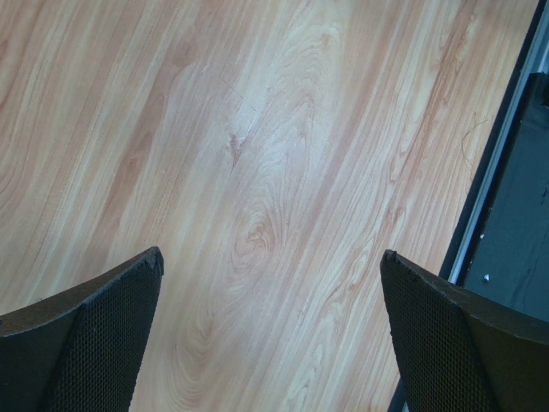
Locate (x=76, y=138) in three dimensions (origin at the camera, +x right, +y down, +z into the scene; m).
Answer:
(-0.133, -0.045, 0.248)

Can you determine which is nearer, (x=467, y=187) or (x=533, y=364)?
(x=533, y=364)

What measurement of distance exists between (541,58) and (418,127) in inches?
5.64

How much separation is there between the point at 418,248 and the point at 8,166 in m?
0.312

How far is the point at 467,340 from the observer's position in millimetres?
81

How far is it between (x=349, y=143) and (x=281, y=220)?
0.270 ft

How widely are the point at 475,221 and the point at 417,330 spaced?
26.1 centimetres

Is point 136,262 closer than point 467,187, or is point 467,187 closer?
point 136,262

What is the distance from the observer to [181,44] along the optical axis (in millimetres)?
262

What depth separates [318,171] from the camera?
0.291 meters

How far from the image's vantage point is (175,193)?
0.265 metres

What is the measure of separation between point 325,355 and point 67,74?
0.919 feet

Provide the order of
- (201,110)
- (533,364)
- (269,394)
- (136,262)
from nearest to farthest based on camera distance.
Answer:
(533,364) → (136,262) → (201,110) → (269,394)

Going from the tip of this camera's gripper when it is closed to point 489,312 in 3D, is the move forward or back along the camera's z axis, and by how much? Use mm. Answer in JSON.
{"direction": "back", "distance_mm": 65}

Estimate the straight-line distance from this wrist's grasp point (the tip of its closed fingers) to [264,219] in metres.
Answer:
0.134

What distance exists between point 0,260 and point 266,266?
0.587 ft

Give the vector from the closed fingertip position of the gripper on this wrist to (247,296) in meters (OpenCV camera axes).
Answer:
(-0.019, 0.048, 0.133)

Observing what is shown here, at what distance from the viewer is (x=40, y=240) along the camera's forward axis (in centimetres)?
24.5

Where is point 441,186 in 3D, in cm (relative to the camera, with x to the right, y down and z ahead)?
(14.4, -1.6, 31.9)

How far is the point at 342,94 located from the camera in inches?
11.54

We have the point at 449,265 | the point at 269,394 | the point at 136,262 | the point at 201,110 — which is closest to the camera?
the point at 136,262

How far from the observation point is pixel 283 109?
0.924 ft

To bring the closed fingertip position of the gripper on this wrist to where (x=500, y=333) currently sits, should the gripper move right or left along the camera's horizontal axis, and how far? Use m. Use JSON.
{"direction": "right", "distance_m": 0.044}

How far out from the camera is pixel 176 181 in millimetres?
265

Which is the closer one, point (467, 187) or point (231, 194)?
point (231, 194)

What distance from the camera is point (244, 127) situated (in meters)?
0.275

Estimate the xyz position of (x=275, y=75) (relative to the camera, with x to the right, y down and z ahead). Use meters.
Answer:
(0.001, -0.098, 0.279)
